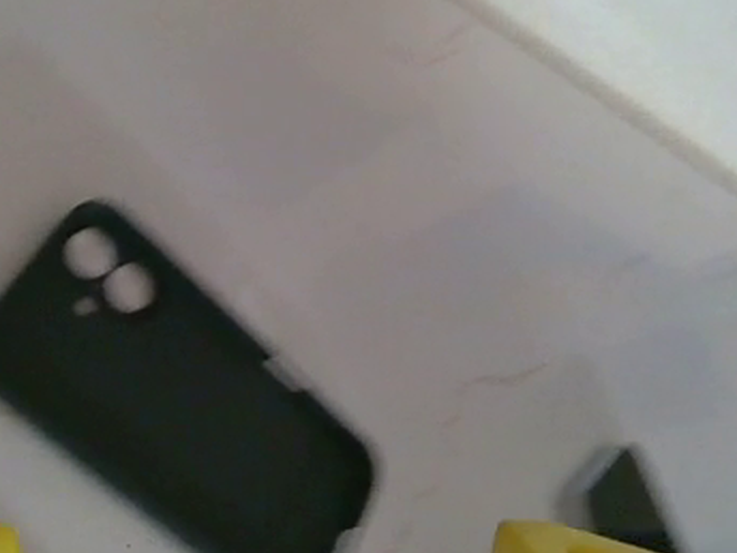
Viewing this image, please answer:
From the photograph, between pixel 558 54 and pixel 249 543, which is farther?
pixel 558 54

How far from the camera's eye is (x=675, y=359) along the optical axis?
1.775 ft

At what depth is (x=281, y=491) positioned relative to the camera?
292 mm

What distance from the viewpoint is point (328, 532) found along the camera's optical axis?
302 millimetres

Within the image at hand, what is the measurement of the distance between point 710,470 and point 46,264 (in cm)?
42.0

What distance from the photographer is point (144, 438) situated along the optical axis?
0.259 m

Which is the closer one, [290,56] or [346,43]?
[290,56]

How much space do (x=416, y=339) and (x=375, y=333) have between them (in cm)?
2.5

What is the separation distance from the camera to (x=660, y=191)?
608 mm

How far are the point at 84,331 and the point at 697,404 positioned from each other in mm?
408

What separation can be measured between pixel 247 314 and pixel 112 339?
61 mm

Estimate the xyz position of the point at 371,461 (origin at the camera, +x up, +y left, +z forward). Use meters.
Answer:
(-0.069, 0.000, 0.320)

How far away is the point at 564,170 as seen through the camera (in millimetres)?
521

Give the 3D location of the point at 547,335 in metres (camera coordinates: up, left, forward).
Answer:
(-0.030, -0.090, 0.450)

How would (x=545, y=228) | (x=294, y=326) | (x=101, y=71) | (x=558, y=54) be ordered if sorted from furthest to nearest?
(x=558, y=54) → (x=545, y=228) → (x=294, y=326) → (x=101, y=71)

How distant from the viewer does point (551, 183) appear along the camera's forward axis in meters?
0.504

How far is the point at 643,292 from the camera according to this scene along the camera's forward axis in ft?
1.774
